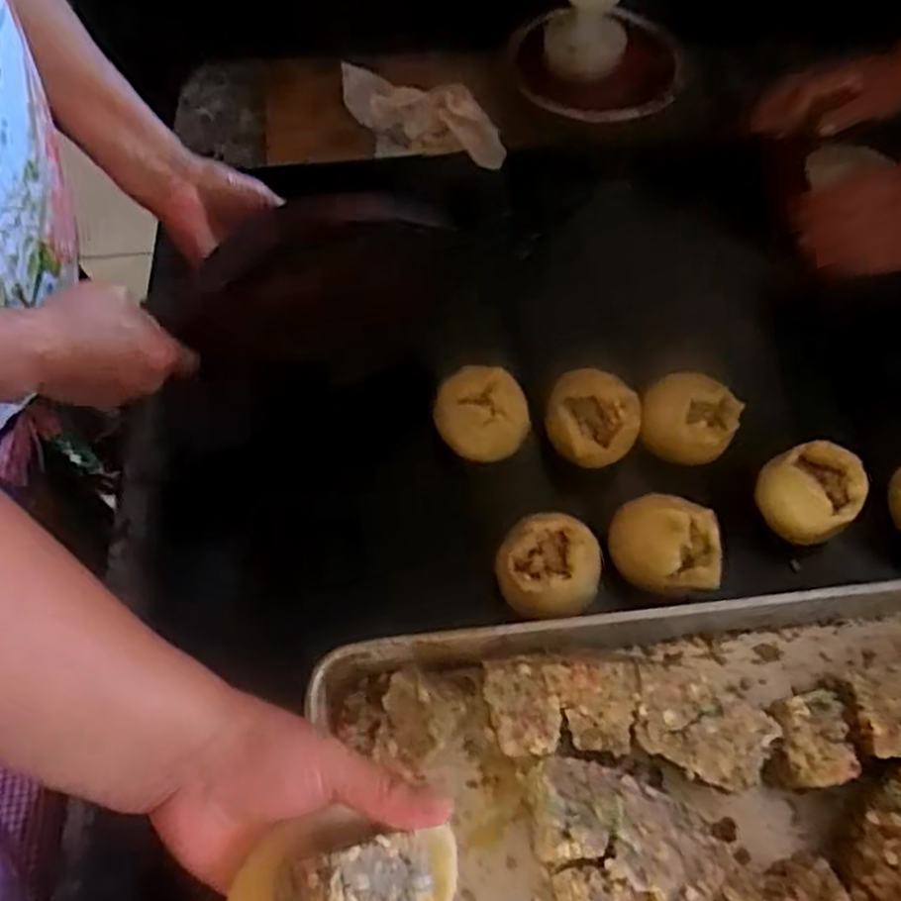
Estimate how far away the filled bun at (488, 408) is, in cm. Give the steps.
Edge pixels: (481, 365), (481, 463)
Actual size ≈ 7.9 cm
Apparent size = 463 - 365 = 98 px
Focal length ≈ 780 px
Depth = focal length × actual size / apparent size = 780 × 7.9 / 98 = 62.9 cm
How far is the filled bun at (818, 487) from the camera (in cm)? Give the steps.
Edge pixels: (753, 492), (868, 492)
Actual size ≈ 8.8 cm
Apparent size = 868 - 753 = 115 px
Depth = focal length × actual size / apparent size = 780 × 8.8 / 115 = 59.7 cm
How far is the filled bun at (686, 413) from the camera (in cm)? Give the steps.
Edge pixels: (641, 409), (744, 409)
Actual size ≈ 8.1 cm
Apparent size = 744 - 641 = 103 px
Depth = focal length × actual size / apparent size = 780 × 8.1 / 103 = 61.3 cm
